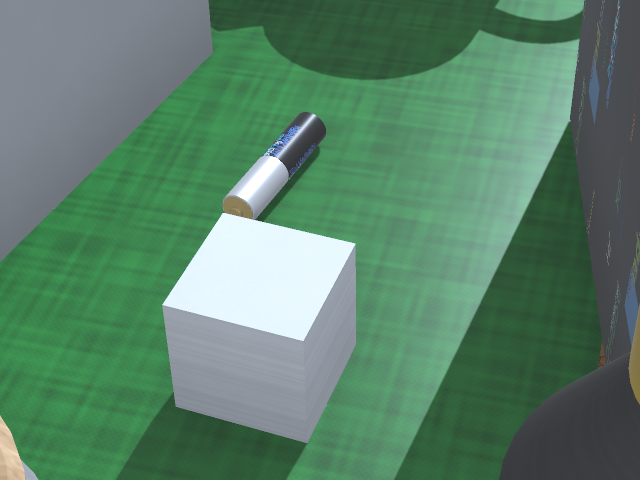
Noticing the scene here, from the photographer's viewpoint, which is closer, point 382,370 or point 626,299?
point 626,299

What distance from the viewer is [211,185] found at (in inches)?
15.77

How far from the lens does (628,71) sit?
318 mm

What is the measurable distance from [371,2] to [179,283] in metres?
0.187

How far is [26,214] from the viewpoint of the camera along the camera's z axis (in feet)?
1.254

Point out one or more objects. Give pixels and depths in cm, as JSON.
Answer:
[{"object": "block", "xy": [262, 325], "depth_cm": 30.8}]

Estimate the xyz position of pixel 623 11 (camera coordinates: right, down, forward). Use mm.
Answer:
(72, -54, 326)

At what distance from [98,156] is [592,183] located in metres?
0.144

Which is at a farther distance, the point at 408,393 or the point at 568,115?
the point at 568,115

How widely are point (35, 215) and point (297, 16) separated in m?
0.129

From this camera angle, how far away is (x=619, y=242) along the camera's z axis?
326mm

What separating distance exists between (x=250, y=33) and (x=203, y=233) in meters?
0.102

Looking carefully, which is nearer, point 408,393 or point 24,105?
point 408,393

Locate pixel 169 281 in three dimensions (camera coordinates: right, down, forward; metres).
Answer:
(-0.040, 0.011, 0.370)

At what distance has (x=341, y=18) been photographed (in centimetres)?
46.7

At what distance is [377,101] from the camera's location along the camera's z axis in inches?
16.94

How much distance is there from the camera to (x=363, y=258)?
375 millimetres

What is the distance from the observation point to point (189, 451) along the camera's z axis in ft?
1.068
